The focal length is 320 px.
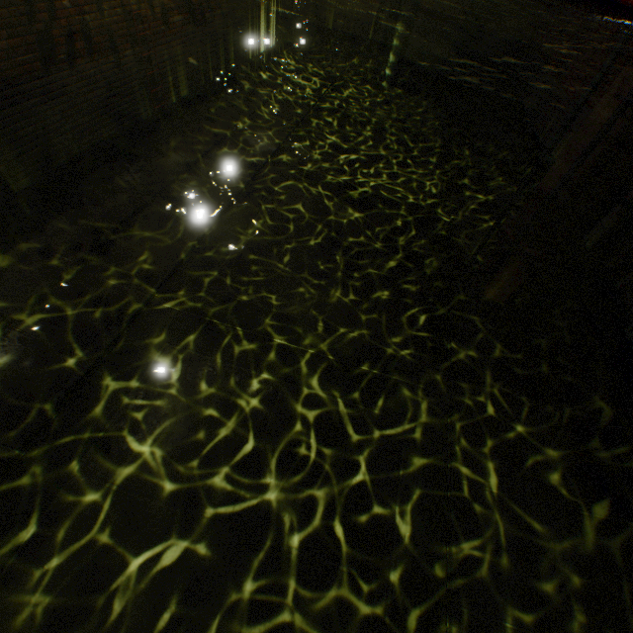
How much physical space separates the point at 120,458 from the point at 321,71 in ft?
52.1

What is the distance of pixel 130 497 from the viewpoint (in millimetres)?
3678

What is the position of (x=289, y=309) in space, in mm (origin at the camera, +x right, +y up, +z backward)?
(-486, 133, -5660)

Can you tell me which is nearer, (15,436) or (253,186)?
(15,436)

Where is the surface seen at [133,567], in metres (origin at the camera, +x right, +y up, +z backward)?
(-1.92, -2.63, -3.32)

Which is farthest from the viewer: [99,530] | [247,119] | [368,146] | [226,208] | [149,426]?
[368,146]

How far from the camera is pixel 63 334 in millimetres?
4453

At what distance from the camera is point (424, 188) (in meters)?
9.07

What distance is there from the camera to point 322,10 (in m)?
15.2

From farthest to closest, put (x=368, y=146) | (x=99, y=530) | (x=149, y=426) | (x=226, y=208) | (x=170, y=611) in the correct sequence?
(x=368, y=146) → (x=226, y=208) → (x=149, y=426) → (x=99, y=530) → (x=170, y=611)

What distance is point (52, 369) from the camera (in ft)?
13.7

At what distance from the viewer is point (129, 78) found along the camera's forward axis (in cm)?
634

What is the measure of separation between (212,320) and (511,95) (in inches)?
611

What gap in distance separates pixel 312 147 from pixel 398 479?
9210 millimetres

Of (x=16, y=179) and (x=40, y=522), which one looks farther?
(x=16, y=179)

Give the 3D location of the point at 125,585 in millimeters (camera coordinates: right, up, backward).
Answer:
(-1953, -2741, -3230)

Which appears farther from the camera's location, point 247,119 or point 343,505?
point 247,119

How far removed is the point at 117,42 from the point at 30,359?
5889 mm

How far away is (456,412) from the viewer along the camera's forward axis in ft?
15.2

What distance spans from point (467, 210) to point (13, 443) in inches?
381

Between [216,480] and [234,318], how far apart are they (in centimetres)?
238

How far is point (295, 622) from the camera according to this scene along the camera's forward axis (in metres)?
3.24

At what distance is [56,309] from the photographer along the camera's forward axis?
461 cm
